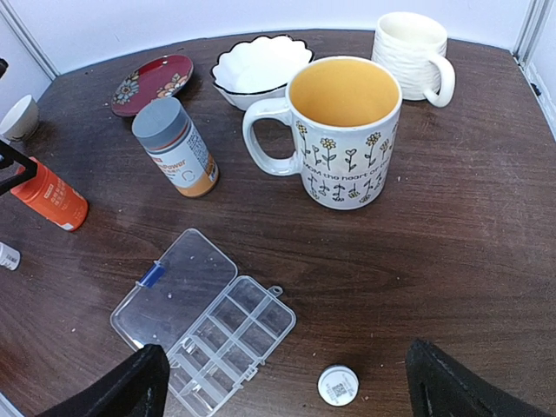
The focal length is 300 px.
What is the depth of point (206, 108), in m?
0.396
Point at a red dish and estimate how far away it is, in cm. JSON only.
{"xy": [159, 80], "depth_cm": 44.7}
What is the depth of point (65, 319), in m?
0.274
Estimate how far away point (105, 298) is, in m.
0.281
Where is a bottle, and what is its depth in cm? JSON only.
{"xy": [162, 128], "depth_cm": 23.1}
